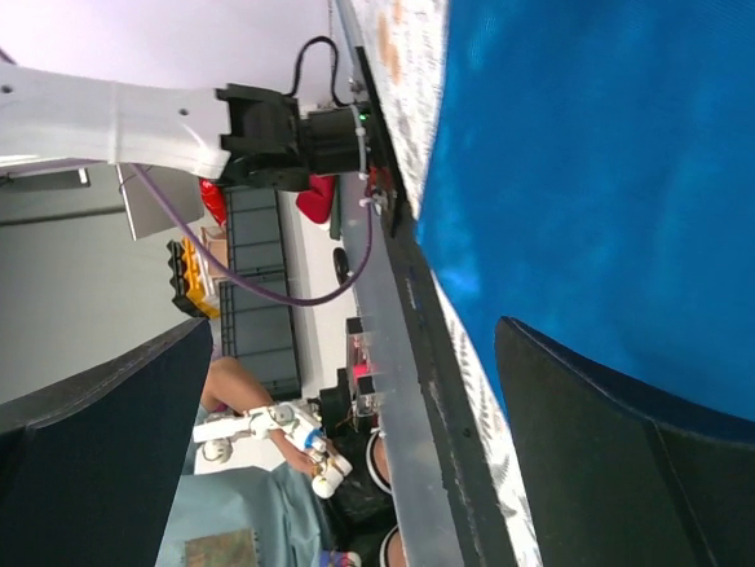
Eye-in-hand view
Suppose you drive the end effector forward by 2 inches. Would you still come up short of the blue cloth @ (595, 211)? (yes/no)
No
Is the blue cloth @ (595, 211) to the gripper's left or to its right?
Right, as far as I can tell.
